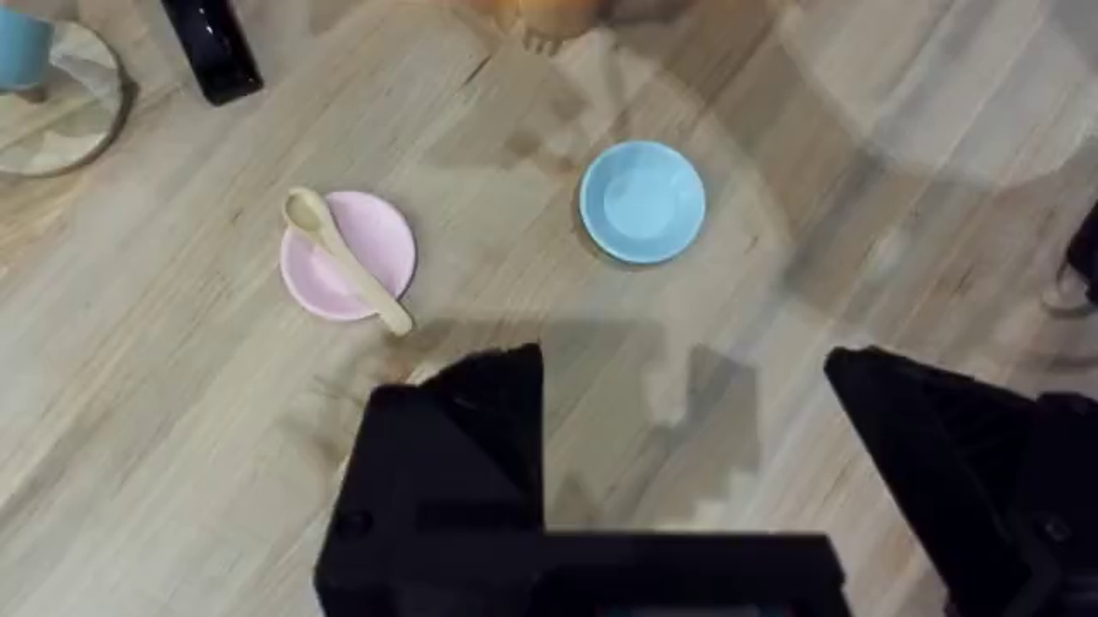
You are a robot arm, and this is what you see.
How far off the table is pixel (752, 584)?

12.3 inches

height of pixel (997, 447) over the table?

11.6 inches

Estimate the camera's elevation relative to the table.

15.2 inches

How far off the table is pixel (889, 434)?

10.9 inches

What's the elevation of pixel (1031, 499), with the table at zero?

12.0 inches

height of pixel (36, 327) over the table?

0.0 inches

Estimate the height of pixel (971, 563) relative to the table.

11.7 inches

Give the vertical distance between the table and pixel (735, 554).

12.2 inches

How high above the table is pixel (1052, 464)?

11.9 inches

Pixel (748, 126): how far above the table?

0.0 inches

